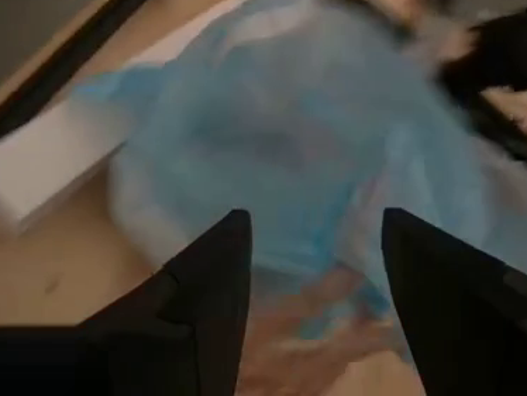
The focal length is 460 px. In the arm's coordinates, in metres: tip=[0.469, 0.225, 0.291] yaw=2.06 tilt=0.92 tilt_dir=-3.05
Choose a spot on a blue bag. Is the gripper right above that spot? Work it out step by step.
Blue bag: pixel (306, 128)
Spot straight below the gripper: (119, 329)
Gap right in the image ≈ 0.090 m
Gap up in the image ≈ 0.129 m
Image right, in the arm's axes = (cos(yaw), sin(yaw)) = (cos(2.06), sin(2.06)) = (-0.470, 0.883)
Image up, in the arm's axes = (-sin(yaw), cos(yaw)) = (-0.883, -0.470)
Move = gap right × image right + gap up × image up = 0.090 × (-0.470, 0.883) + 0.129 × (-0.883, -0.470) = (-0.156, 0.019) m
New position = tip + move = (0.469, 0.225) + (-0.156, 0.019) = (0.313, 0.244) m
Distance to move = √((-0.156)² + 0.019²) = 0.157 m
Lined up (within 0.02 m)? 0.157 ≥ 0.02, so no
